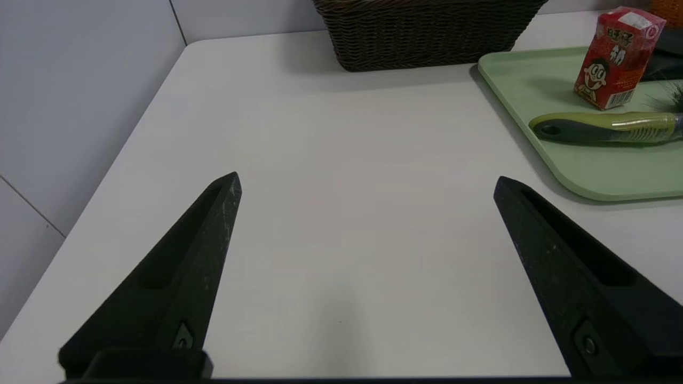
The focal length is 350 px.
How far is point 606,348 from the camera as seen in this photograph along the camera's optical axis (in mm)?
70

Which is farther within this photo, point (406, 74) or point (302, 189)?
point (406, 74)

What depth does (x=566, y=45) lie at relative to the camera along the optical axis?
49.3 centimetres

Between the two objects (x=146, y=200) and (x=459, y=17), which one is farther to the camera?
(x=459, y=17)

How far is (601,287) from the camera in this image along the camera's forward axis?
0.073 m

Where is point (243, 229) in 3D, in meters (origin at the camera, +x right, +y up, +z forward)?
(-0.082, -0.029, 0.287)

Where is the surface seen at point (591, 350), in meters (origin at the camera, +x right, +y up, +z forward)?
(0.055, -0.034, 0.075)

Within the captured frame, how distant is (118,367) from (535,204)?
0.109m

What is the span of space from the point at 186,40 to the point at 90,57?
250mm

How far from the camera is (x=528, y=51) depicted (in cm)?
45.6

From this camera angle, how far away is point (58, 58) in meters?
0.319

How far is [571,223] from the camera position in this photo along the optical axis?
0.301 ft

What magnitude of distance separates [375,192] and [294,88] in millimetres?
218

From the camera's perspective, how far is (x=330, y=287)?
245mm

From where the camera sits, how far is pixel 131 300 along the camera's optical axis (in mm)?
69

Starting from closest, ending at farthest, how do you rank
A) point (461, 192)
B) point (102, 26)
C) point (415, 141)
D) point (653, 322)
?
1. point (653, 322)
2. point (461, 192)
3. point (415, 141)
4. point (102, 26)

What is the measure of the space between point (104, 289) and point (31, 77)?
195 millimetres

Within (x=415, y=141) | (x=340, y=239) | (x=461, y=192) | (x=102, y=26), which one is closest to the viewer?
(x=340, y=239)

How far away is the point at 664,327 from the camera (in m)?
0.065

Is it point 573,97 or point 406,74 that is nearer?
point 573,97

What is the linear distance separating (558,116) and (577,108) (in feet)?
0.261

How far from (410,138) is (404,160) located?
0.037 metres

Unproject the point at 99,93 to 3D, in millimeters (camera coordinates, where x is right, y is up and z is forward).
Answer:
(-263, 111, 372)
